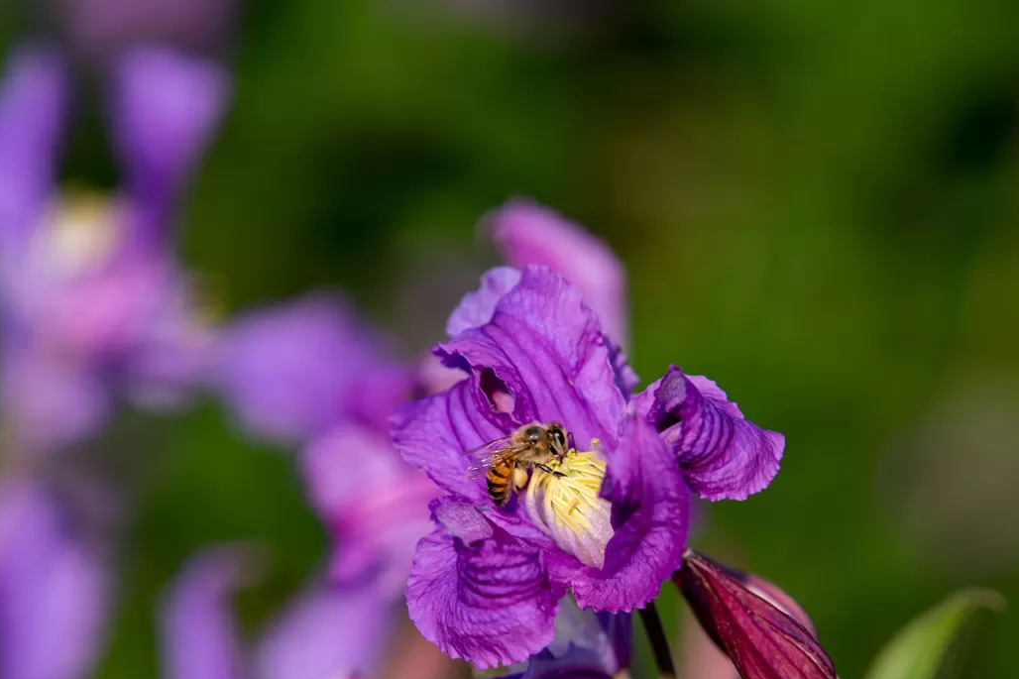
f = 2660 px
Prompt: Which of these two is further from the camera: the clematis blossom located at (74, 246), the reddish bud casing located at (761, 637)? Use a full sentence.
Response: Given the clematis blossom located at (74, 246) and the reddish bud casing located at (761, 637), the farther one from the lens is the clematis blossom.

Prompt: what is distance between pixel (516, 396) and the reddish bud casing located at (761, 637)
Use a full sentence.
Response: The distance of pixel (516, 396) from the reddish bud casing located at (761, 637) is about 4cm.

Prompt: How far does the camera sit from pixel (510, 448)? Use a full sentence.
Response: The camera is separated from pixel (510, 448) by 31cm.

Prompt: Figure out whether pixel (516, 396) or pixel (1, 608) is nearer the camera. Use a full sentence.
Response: Comparing pixel (1, 608) and pixel (516, 396), the smaller distance from the camera belongs to pixel (516, 396).

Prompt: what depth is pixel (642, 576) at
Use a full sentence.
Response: Pixel (642, 576) appears at a camera distance of 29cm.

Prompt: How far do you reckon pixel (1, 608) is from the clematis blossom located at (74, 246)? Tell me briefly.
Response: Straight-line distance, pixel (1, 608) to the clematis blossom located at (74, 246): 7cm.

